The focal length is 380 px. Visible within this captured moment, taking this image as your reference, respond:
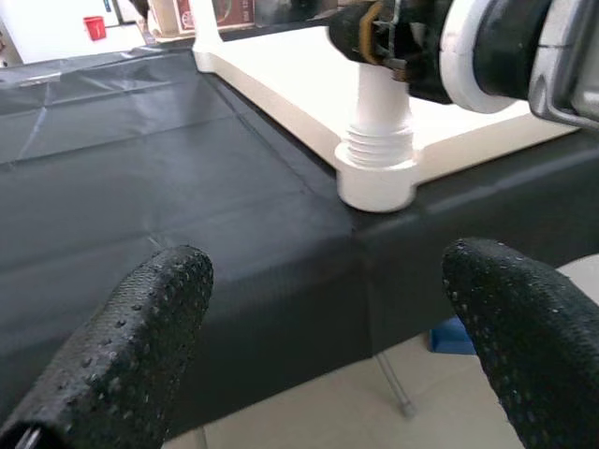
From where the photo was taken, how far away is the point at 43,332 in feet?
0.581

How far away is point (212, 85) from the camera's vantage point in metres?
0.499

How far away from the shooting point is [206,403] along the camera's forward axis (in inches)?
7.95

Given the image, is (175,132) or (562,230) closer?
(562,230)

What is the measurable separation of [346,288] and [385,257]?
0.090 ft

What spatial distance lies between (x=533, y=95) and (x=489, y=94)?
0.025m

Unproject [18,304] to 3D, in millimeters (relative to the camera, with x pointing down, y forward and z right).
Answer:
(42, 191, -145)

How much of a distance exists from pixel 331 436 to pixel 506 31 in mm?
847

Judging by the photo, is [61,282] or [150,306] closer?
[150,306]

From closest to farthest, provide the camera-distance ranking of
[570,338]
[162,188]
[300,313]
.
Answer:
[570,338], [300,313], [162,188]

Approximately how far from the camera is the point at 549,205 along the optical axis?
0.242 m

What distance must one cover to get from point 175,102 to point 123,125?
0.079 meters

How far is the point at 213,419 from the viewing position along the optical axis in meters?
0.207

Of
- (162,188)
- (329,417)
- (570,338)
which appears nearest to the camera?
(570,338)

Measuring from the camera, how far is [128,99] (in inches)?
18.79

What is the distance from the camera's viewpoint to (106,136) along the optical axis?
0.377 metres

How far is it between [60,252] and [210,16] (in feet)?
1.497

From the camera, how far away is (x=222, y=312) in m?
0.188

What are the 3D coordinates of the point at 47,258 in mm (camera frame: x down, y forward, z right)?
(21, 219, -150)

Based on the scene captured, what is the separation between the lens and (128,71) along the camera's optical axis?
0.597 metres

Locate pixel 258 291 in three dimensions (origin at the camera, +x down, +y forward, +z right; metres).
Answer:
(0.035, 0.193, -0.022)

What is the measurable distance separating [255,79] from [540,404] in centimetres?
38.8

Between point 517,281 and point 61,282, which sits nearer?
point 517,281
